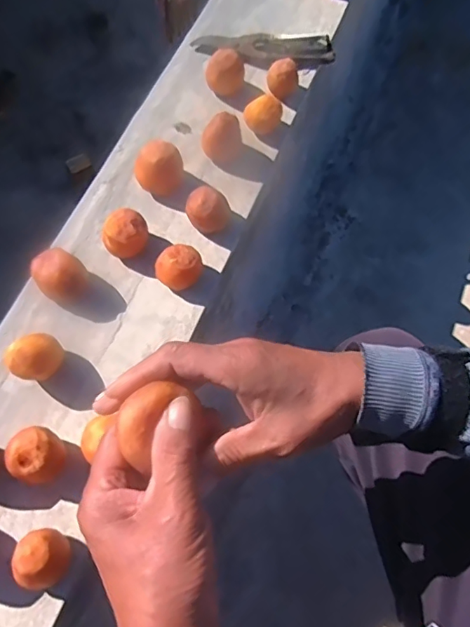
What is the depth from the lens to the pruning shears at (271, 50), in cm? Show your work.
Opposite edges: (190, 44), (333, 49)
Actual span across the line of sight ≈ 19.9 cm
Span in the image = √((333 − 190)² + (49 − 44)²) = 143 px
Focal length ≈ 500 px
Distance from the camera = focal length × actual span ÷ span in the image = 500 × 19.9 ÷ 143 = 69.6 cm
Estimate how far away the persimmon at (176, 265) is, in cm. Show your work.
Opposite edges: (154, 268), (203, 268)
Actual span across the line of sight ≈ 5.4 cm
Span in the image = 203 − 154 = 49 px
Distance from the camera = focal length × actual span ÷ span in the image = 500 × 5.4 ÷ 49 = 55.1 cm
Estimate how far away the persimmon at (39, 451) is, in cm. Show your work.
Opposite edges: (3, 455), (66, 455)
Actual span across the line of sight ≈ 5.8 cm
Span in the image = 66 − 3 = 63 px
Distance from the camera = focal length × actual span ÷ span in the image = 500 × 5.8 ÷ 63 = 46.0 cm
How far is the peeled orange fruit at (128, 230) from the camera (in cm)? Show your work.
Opposite edges: (124, 207), (124, 260)
Actual span across the line of sight ≈ 5.8 cm
Span in the image = 260 − 207 = 53 px
Distance from the camera = focal length × actual span ÷ span in the image = 500 × 5.8 ÷ 53 = 54.7 cm
